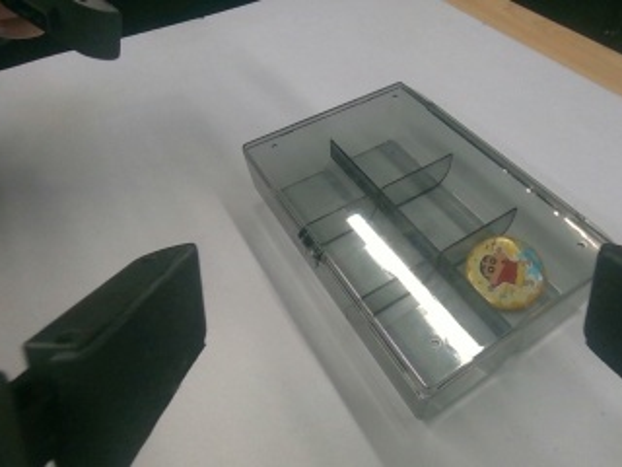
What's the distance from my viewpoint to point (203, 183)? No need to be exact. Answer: 32 centimeters
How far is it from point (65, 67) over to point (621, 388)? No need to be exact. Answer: 53 centimeters
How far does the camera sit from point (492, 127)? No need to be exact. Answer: 33 centimeters
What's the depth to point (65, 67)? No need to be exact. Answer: 44 centimeters
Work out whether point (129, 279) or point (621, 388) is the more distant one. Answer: point (621, 388)
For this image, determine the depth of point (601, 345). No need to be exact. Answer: 8 centimeters
